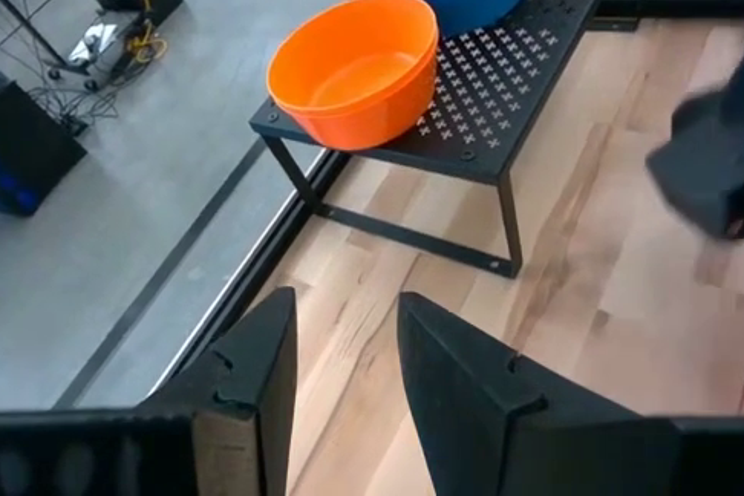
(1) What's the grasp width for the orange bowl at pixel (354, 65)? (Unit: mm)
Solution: approximately 116 mm
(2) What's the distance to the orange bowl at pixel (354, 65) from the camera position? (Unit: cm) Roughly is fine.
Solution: approximately 39 cm
